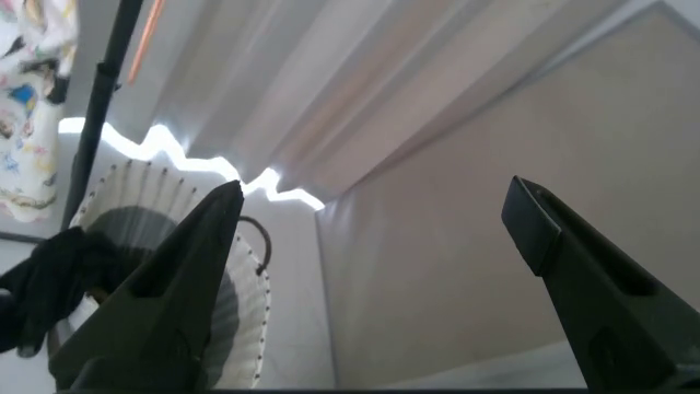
Tell me the distance between pixel (446, 328) and pixel (504, 43). (in m) Digits only.

0.79

please estimate depth for pixel (351, 306)
(in m) Digits only.

1.28

Let me know the depth of pixel (197, 111). (in m) Digits only.

1.04

Is pixel (681, 281) nearer to the point the photo was taken from than pixel (504, 43)?

Yes

Could you estimate how far pixel (446, 328) is from the camera in m? Digits only.

1.00

Tell me how far into the scene pixel (558, 158) sits, measured from the camera. (in m) Digits only.

0.91

